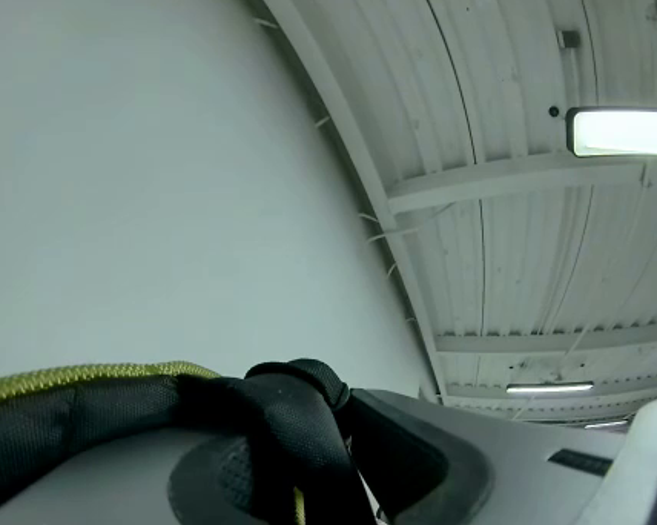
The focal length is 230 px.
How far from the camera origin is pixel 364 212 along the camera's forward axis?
1349 mm

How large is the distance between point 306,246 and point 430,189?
73.3 cm

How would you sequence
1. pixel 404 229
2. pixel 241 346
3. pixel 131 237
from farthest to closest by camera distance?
pixel 404 229
pixel 241 346
pixel 131 237

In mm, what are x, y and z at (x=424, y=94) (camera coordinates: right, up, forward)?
(448, 803, 929)

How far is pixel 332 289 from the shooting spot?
1020mm

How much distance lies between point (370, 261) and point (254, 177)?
89.6 cm

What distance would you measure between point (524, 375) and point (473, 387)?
30.14 inches

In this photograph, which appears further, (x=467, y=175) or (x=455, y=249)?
(x=455, y=249)

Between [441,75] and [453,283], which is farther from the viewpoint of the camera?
[453,283]

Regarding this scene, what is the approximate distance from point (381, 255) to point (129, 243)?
4.545 feet

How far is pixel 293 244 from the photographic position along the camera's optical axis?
0.849 meters

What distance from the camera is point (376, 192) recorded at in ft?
3.825

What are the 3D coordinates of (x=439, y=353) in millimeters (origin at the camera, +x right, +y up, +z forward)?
(1163, -942, 2161)

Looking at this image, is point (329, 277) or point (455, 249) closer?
point (329, 277)

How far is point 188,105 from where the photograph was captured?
51.1cm

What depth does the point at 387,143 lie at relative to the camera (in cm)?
114.4

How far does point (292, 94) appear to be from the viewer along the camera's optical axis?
0.964 m

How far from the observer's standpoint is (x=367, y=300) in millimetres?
1307

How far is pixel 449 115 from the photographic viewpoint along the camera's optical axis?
962mm

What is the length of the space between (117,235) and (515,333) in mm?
2853

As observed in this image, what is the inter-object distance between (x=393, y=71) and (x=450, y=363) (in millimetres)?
2761

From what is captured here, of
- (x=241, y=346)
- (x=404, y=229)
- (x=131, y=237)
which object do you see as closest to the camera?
(x=131, y=237)

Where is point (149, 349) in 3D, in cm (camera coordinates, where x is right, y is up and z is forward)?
(-34.7, -16.3, 36.5)
